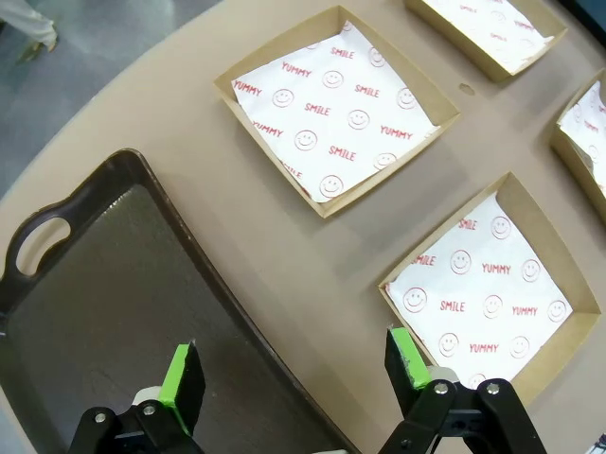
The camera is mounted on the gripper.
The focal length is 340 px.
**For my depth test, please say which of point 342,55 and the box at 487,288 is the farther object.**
point 342,55

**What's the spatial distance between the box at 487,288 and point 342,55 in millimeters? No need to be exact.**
226

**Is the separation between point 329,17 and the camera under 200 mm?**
no

